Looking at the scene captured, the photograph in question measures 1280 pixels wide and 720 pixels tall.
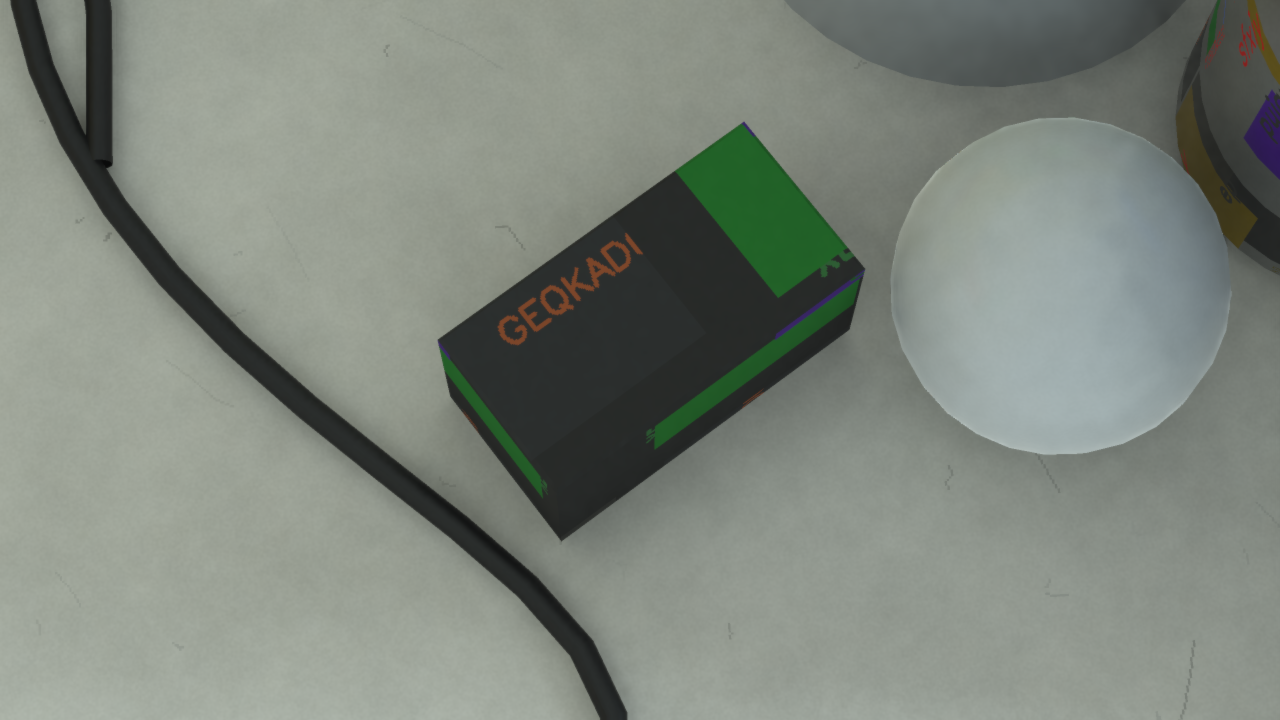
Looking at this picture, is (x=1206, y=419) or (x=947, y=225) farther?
(x=1206, y=419)

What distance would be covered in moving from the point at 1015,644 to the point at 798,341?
0.076m

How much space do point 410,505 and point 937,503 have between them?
0.355 ft

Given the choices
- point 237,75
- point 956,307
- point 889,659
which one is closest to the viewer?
point 956,307

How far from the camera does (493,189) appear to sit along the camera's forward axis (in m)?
0.588

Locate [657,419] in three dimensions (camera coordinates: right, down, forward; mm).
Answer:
(3, 11, 531)

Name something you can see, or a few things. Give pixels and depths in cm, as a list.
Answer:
- box [652,330]: 53.5 cm

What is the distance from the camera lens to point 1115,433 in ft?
1.748

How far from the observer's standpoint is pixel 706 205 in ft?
1.781

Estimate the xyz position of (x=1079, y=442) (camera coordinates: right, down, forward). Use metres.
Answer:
(0.085, 0.016, 0.534)

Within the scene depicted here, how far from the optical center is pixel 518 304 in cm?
53.7

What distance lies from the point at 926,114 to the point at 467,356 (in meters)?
0.124

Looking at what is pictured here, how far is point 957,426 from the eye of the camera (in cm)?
57.3

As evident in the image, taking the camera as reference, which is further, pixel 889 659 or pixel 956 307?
pixel 889 659

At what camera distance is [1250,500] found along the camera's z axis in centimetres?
56.9

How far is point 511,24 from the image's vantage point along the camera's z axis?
599mm

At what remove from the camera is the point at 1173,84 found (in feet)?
1.954

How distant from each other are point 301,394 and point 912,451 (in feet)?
0.416
